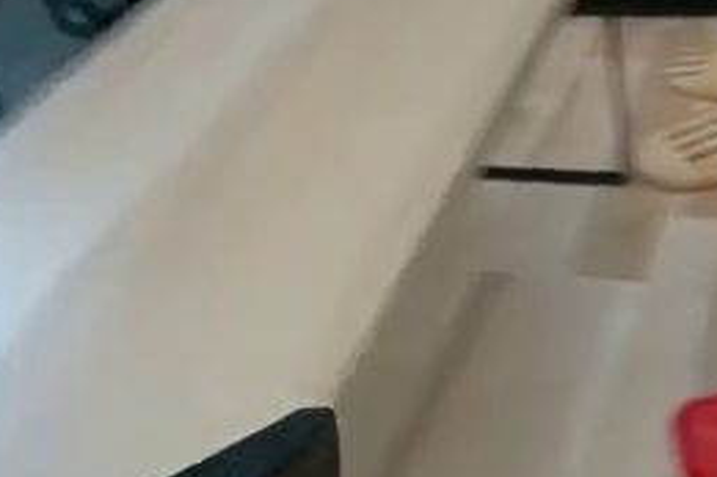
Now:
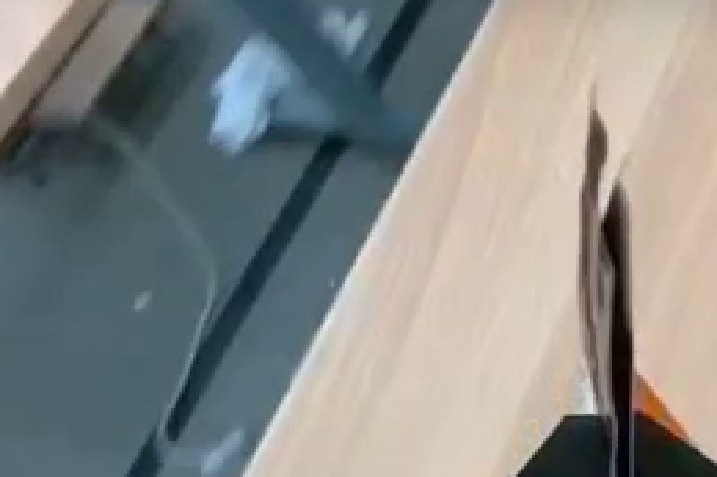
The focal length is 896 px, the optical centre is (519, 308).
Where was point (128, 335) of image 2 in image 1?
out of view
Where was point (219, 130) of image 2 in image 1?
out of view
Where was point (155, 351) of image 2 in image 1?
out of view
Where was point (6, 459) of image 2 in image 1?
out of view
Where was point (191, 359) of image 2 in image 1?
out of view
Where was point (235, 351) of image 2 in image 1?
out of view
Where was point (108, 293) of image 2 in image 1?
out of view
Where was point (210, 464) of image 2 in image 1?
out of view
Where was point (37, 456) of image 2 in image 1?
out of view
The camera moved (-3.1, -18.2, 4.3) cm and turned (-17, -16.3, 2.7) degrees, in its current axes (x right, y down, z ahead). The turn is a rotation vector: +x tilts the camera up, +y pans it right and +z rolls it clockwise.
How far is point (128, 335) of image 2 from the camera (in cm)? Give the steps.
Match in image 1: out of view, so can't triangulate
Depth by eye ≈ 194.9 cm
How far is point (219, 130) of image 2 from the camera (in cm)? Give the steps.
Match in image 1: out of view, so can't triangulate
Depth by eye ≈ 214.8 cm
